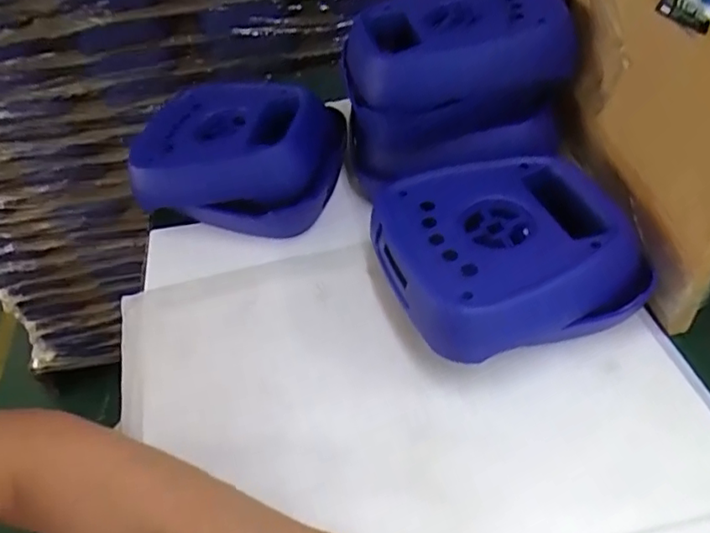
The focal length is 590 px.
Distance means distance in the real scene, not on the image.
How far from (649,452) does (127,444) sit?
0.327m

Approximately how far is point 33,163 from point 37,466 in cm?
75.2

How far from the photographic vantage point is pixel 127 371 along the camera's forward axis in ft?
1.474

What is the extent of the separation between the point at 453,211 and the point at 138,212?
2.580 feet

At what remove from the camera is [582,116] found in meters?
0.513

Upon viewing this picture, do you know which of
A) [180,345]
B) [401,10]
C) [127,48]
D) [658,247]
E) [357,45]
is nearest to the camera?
[658,247]

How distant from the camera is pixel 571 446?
1.265 ft

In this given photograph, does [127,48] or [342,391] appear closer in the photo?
[342,391]

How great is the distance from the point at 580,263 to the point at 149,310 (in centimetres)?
33.5

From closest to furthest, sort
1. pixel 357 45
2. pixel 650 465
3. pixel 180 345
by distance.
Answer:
pixel 650 465 < pixel 180 345 < pixel 357 45

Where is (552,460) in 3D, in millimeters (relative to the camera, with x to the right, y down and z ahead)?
(127, 124, 379)

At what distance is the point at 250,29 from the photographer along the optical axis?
911mm

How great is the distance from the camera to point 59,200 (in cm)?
100.9

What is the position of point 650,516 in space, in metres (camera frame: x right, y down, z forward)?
(0.174, 0.147, 0.349)

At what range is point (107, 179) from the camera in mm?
1016

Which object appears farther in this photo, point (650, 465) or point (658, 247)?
point (658, 247)

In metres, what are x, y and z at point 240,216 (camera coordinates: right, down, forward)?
(-0.103, -0.045, 0.529)

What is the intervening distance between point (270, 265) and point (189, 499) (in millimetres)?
227

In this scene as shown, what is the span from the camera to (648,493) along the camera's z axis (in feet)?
1.174

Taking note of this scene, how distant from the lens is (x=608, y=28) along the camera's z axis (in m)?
0.448

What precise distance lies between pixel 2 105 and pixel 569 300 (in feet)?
2.680

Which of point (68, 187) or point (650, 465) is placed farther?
point (68, 187)

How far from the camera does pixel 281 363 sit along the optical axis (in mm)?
453
